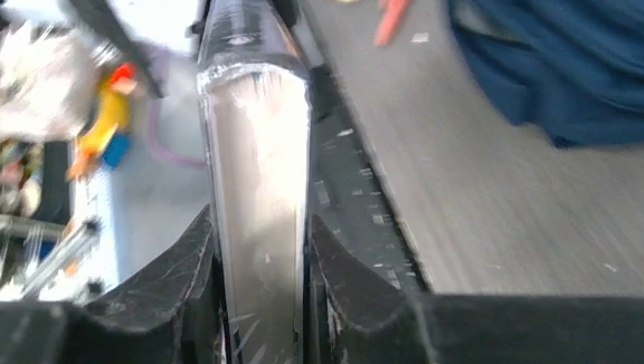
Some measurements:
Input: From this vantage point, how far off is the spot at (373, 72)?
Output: Judging by eye, the spot at (373, 72) is 52.8cm from the camera.
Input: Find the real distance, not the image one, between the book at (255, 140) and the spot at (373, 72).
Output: distance from the book at (255, 140) to the spot at (373, 72) is roughly 45.9cm
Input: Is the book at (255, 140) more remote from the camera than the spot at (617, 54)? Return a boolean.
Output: false
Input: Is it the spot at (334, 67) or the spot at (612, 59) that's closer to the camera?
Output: Of the spot at (612, 59) and the spot at (334, 67), the one nearer the lens is the spot at (612, 59).
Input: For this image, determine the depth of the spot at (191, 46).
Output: The spot at (191, 46) has a depth from the camera of 48.8cm.
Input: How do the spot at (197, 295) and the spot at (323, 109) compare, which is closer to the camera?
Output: Between the spot at (197, 295) and the spot at (323, 109), the one that comes first in depth is the spot at (197, 295).
